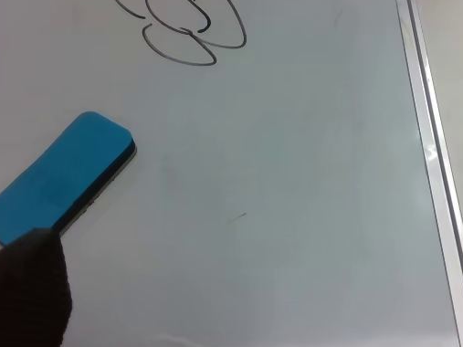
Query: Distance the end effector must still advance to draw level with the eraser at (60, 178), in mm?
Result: 269
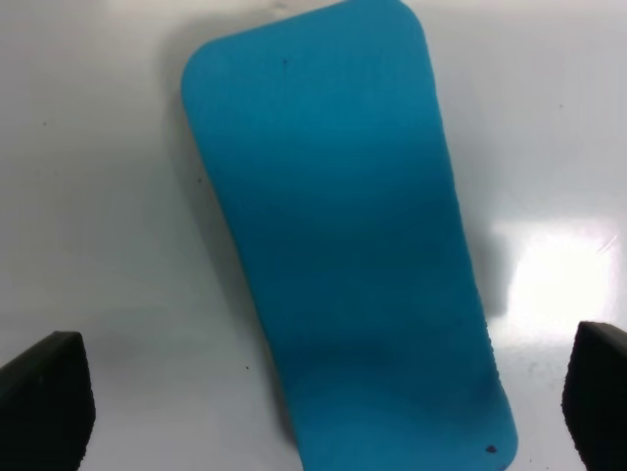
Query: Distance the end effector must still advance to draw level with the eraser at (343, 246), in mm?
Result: 32
